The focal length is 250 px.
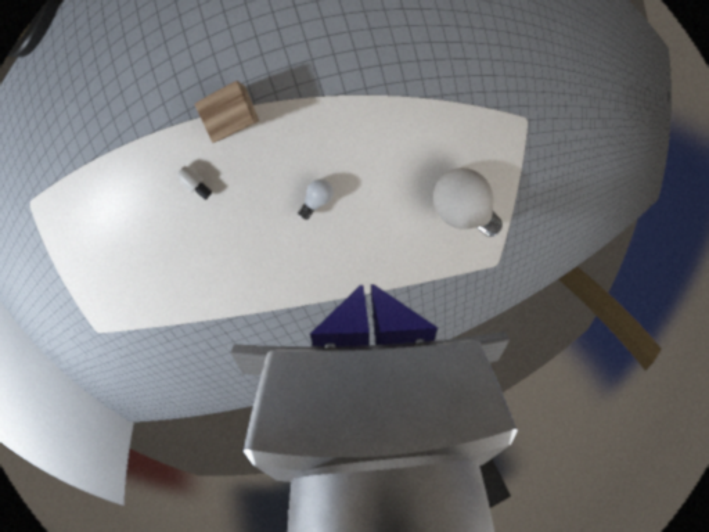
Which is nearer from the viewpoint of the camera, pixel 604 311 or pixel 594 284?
pixel 604 311

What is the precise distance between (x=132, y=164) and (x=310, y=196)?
16.6 centimetres

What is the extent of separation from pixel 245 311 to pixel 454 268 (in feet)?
0.835

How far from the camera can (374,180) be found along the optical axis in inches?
8.45

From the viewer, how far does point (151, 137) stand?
0.459 ft

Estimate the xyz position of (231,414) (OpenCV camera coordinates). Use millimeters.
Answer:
(-1124, 1365, 1846)

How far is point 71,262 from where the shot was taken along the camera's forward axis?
159mm

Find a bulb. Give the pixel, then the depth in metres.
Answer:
(316, 197), 0.190 metres

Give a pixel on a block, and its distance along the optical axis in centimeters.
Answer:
(226, 111), 12.7 centimeters

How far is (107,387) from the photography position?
0.280m

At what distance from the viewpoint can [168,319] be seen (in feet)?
0.780

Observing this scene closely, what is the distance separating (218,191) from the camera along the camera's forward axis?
0.604ft

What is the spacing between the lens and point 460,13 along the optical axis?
134mm

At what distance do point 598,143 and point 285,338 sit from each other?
23.09 inches

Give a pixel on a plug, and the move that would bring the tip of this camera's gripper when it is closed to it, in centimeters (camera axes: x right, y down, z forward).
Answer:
(193,182), offset (-13.2, -7.8, 1.7)

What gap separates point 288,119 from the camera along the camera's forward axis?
168 millimetres

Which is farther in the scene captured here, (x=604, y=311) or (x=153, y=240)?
(x=604, y=311)

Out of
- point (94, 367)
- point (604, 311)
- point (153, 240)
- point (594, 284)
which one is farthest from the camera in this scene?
point (594, 284)

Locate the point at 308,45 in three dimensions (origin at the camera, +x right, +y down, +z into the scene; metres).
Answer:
(-0.035, -0.169, 0.138)

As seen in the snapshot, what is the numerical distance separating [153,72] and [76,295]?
0.929ft
